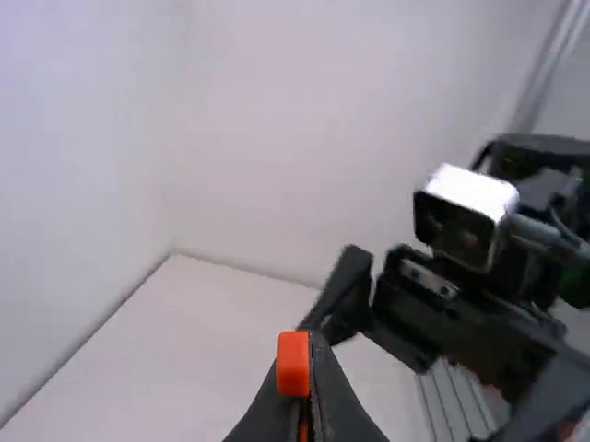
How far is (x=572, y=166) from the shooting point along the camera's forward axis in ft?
0.67

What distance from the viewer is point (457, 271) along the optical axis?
0.21 meters

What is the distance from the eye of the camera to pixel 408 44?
30.93 inches

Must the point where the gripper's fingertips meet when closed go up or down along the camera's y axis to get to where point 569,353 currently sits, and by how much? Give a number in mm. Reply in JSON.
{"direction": "down", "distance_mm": 22}

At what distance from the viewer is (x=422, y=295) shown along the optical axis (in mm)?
218

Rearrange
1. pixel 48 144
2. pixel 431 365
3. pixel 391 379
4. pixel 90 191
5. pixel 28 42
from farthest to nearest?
pixel 391 379
pixel 90 191
pixel 48 144
pixel 28 42
pixel 431 365

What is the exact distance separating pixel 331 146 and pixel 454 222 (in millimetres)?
749

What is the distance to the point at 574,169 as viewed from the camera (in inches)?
8.03

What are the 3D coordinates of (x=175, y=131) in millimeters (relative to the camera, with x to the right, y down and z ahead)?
(-319, -234, 899)

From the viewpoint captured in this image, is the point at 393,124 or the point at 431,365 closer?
the point at 431,365

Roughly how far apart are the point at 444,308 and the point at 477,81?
2.495 feet

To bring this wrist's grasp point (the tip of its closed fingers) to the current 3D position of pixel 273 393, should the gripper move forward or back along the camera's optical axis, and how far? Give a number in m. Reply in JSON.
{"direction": "back", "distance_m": 0.029}

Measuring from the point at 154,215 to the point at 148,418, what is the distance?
1.570ft

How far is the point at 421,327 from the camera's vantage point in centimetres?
22.0

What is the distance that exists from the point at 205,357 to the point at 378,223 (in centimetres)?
53.2

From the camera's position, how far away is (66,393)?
58.0 centimetres

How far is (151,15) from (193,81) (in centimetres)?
19.8

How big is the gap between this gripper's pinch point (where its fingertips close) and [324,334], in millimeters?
109

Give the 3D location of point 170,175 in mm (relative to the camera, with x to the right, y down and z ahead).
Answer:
(-342, -127, 925)

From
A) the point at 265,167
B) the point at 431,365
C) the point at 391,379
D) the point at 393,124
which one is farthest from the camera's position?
the point at 265,167

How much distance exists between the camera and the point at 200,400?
622 millimetres

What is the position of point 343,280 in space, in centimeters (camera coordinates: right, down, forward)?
(2.3, 3.2, 20.6)

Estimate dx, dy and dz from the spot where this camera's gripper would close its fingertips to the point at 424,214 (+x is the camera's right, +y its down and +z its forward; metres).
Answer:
(0.060, -0.040, 0.084)

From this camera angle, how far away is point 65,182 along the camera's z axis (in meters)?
0.56

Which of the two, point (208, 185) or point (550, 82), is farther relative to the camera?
point (208, 185)

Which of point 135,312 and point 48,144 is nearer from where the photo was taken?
point 48,144

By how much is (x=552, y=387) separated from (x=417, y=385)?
0.70 m
